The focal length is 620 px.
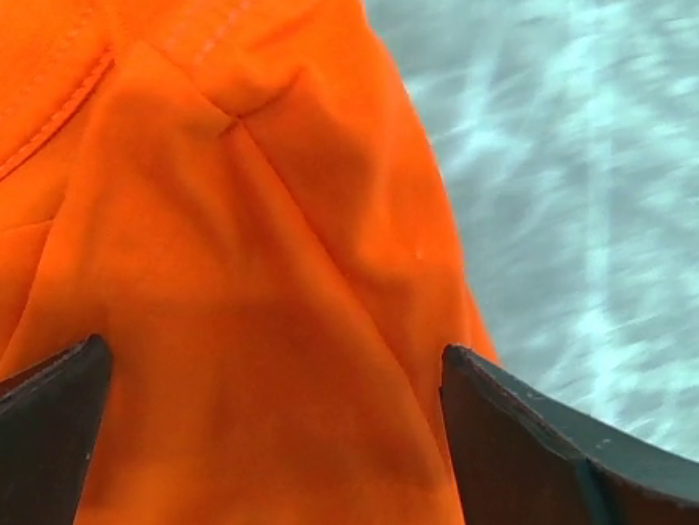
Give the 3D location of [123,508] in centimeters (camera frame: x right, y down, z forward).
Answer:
(-5.6, 6.0, 14.6)

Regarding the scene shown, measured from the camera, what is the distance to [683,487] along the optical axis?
6.8cm

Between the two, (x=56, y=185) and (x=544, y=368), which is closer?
(x=56, y=185)

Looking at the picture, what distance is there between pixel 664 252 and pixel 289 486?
5.96 inches

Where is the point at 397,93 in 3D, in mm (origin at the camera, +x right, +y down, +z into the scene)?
(12, -44, 166)

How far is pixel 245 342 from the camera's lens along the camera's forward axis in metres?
0.158

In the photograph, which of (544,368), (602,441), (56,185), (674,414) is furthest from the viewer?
(674,414)

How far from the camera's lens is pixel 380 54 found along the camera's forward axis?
0.162 metres

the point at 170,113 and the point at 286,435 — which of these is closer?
the point at 170,113

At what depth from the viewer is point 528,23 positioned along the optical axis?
0.618ft

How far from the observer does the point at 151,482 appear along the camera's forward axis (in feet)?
0.490

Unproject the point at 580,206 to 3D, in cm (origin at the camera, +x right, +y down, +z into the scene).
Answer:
(7.3, -1.8, 20.6)

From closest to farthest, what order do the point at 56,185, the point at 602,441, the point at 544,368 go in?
1. the point at 602,441
2. the point at 56,185
3. the point at 544,368

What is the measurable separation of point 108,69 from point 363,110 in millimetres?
62

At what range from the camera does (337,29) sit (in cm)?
15.8

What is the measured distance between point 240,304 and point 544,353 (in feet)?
0.347

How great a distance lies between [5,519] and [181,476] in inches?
2.46

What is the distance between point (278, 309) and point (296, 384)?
21 mm

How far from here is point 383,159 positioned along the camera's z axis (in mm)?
162

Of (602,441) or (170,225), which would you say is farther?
(170,225)

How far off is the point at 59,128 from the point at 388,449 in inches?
4.56

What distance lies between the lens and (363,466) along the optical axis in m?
0.169

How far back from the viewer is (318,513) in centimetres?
16.7
